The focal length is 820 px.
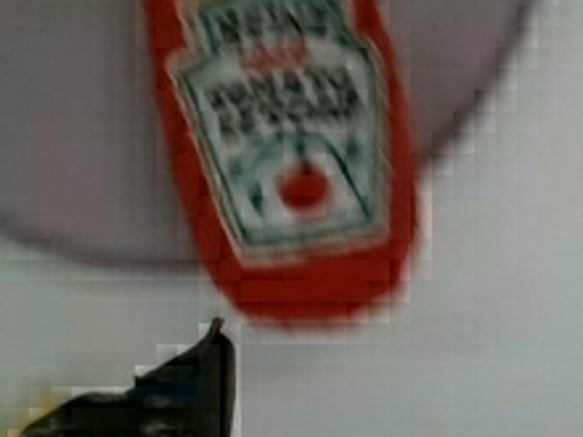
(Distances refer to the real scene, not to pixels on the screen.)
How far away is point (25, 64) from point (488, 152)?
0.16 meters

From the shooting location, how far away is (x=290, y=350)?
27.5cm

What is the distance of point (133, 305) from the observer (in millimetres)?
283

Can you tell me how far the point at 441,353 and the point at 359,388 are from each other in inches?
1.17

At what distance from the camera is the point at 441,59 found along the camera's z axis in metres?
0.28

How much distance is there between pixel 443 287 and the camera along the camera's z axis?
0.28 metres

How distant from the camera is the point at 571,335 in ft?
0.90

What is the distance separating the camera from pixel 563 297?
27.5 cm

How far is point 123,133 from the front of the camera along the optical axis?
0.895ft

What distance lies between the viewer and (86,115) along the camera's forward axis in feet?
0.90

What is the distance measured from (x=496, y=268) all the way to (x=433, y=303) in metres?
0.02

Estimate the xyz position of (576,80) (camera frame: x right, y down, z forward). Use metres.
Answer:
(0.099, -0.048, 0.287)

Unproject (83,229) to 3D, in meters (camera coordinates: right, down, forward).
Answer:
(-0.069, 0.004, 0.270)

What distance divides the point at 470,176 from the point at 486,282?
0.04 metres

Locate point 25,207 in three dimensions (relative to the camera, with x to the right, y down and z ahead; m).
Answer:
(-0.089, -0.004, 0.270)

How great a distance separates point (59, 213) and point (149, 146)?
3.7 cm

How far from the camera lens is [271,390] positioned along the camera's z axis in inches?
10.76

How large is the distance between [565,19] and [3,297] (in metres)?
0.22
